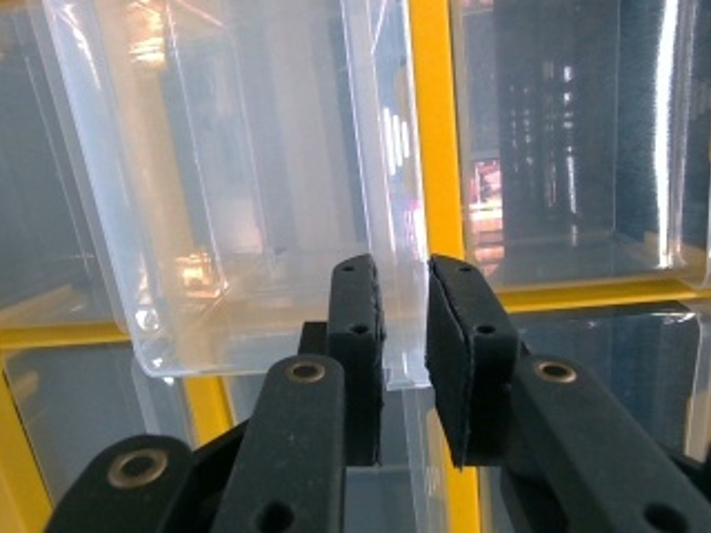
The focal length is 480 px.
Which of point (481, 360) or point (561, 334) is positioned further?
point (561, 334)

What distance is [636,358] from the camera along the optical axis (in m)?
0.170

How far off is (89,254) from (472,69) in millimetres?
147

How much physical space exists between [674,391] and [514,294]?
67mm

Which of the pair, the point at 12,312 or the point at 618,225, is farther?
the point at 12,312

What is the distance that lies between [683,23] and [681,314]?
0.091m

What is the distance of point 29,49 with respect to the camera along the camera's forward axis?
6.14 inches

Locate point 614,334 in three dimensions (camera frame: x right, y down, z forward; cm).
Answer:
(9.2, 2.4, 16.9)

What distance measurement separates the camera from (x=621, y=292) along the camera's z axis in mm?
162

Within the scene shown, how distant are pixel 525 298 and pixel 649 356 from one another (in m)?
0.050

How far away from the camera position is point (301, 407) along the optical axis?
0.065 metres

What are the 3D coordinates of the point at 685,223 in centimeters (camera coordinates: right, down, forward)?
(10.6, -1.4, 15.3)

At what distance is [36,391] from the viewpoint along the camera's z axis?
19.4cm

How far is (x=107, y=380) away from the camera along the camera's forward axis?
0.190 m

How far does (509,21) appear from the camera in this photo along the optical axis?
14.6 cm

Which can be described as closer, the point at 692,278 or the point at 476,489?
the point at 692,278

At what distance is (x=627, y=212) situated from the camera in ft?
0.518
